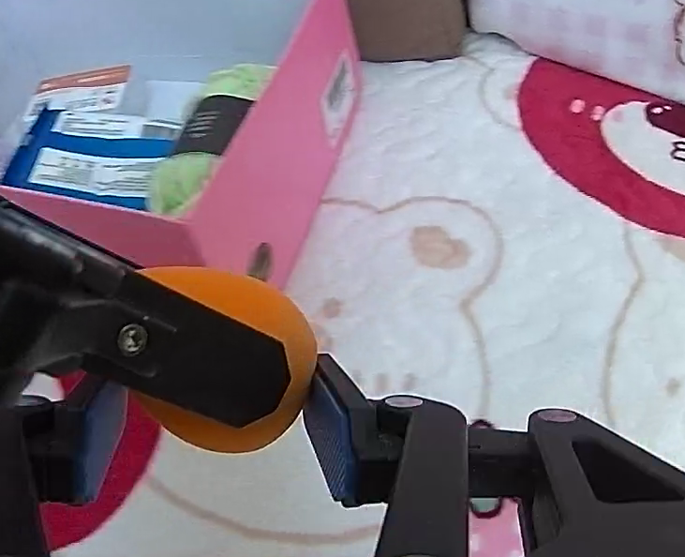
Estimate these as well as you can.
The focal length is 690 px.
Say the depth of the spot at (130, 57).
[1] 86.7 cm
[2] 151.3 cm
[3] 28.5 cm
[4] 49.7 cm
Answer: [4] 49.7 cm
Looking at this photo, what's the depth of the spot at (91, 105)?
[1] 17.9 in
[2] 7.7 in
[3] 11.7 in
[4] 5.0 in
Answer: [1] 17.9 in
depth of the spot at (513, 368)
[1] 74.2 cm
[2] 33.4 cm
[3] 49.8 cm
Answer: [2] 33.4 cm
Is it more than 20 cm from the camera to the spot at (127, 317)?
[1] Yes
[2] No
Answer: [2] No
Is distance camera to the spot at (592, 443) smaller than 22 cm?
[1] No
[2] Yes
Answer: [2] Yes
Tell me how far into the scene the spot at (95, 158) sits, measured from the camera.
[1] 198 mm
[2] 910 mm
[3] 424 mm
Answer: [3] 424 mm
